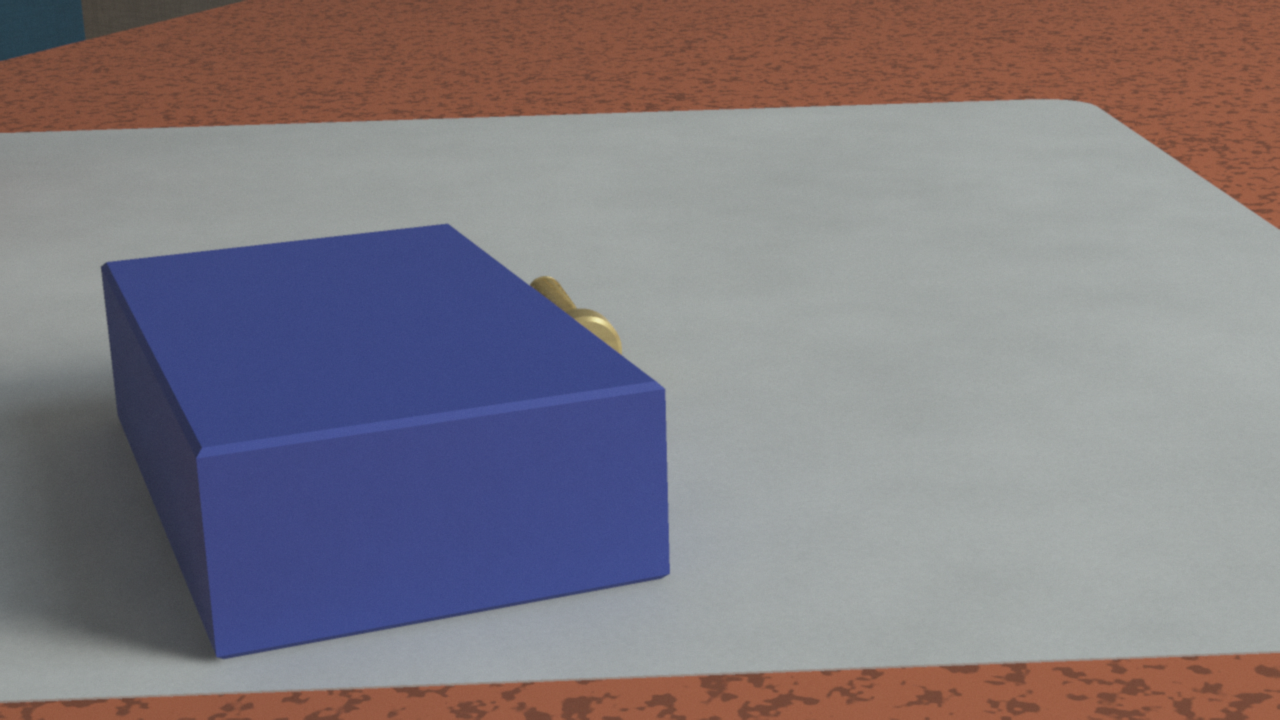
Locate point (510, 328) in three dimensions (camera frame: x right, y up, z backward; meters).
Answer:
(-0.016, 0.004, -0.240)

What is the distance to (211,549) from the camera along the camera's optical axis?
204mm

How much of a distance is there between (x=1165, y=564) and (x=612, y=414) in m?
0.067

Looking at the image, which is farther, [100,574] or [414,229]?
[414,229]

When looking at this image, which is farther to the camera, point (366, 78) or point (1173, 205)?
point (366, 78)

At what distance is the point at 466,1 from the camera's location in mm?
766

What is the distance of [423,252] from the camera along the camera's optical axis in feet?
0.913

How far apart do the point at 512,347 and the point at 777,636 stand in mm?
49

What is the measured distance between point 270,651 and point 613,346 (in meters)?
0.096

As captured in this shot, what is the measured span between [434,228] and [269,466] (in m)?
0.094

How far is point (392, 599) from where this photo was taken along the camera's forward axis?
21.3cm

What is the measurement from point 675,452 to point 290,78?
14.10 inches

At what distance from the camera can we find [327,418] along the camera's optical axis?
8.24 inches

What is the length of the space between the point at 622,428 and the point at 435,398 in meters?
0.021

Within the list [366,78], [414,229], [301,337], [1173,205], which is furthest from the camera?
[366,78]

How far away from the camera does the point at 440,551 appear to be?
0.214m

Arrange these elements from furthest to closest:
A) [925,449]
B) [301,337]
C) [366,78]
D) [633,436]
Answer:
[366,78]
[925,449]
[301,337]
[633,436]

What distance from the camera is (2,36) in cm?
112.7

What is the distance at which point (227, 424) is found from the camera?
208 mm

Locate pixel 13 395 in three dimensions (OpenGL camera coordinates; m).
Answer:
(-0.097, -0.005, -0.299)

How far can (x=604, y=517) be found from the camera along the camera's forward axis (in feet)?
0.722

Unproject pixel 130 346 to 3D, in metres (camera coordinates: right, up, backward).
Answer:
(-0.066, 0.002, -0.252)

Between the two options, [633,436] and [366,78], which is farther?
[366,78]
